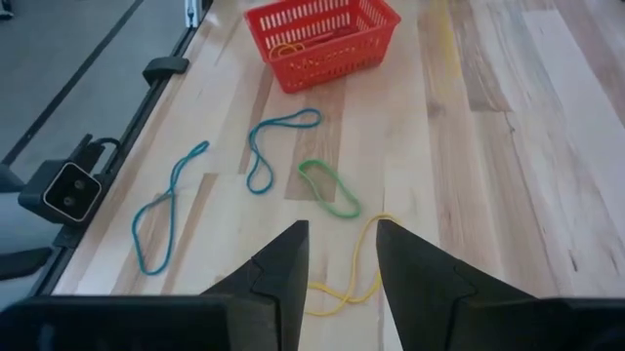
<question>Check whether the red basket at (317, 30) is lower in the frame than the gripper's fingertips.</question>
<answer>no</answer>
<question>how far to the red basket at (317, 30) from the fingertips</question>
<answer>~0.372 meters</answer>
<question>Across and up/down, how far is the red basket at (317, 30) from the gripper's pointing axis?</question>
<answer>left 0.007 meters, up 0.091 meters</answer>
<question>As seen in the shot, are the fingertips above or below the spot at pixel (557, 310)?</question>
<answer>above</answer>
